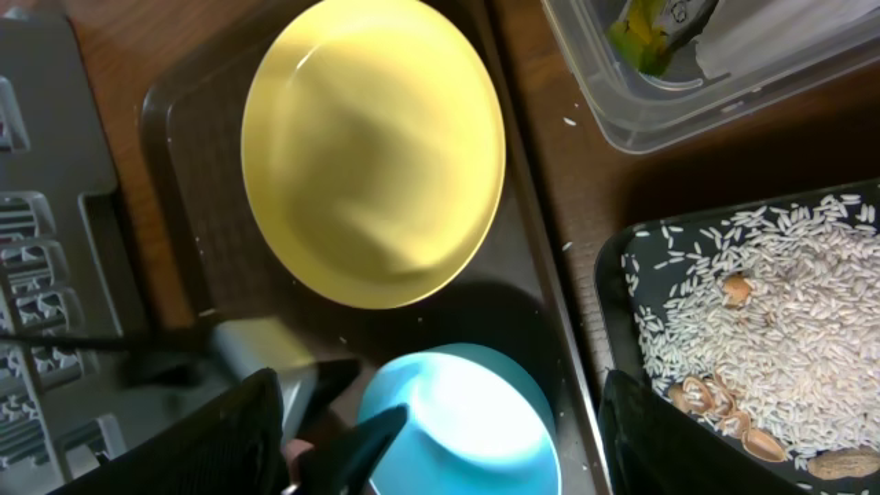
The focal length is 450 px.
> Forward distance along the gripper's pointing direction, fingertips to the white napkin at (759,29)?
109 millimetres
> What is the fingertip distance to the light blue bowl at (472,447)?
212 millimetres
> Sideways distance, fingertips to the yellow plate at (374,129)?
left: 39 millimetres
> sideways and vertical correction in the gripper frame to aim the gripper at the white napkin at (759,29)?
right: 118 millimetres / up: 76 millimetres
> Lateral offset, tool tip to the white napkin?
right: 118 millimetres
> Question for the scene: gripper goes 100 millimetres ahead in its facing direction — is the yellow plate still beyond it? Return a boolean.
true
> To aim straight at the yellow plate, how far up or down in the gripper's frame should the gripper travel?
up: 22 millimetres
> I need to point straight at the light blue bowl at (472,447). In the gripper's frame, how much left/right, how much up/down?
right: 22 millimetres / down: 163 millimetres
